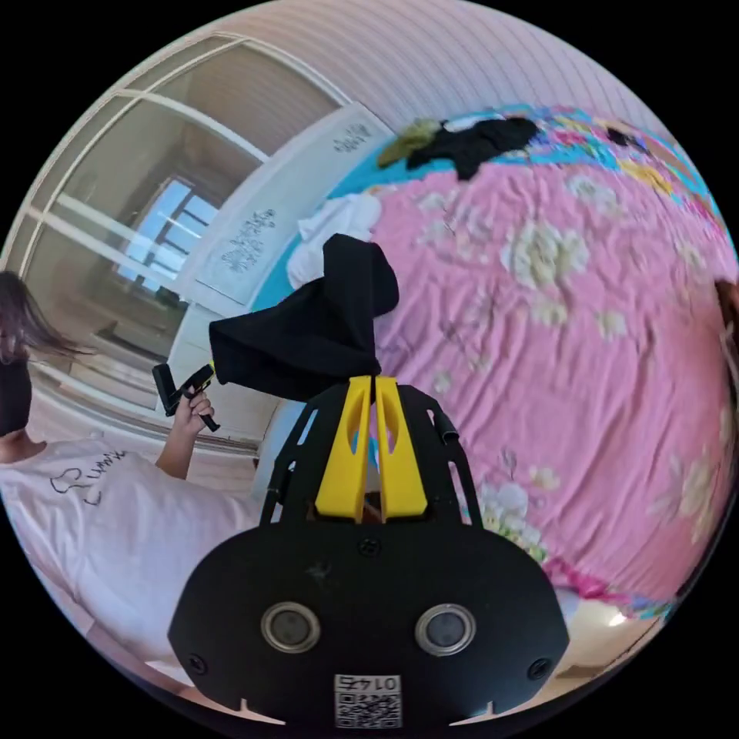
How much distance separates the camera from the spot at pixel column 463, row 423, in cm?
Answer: I'd say 29 centimeters.
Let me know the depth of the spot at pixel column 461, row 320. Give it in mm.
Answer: Close to 341 millimeters.
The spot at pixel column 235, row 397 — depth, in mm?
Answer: Its depth is about 1359 millimeters.
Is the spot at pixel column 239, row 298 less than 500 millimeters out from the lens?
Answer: no
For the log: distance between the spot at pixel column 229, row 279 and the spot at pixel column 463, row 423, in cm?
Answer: They're about 130 centimeters apart.
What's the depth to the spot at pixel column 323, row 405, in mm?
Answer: 96 millimeters, roughly.
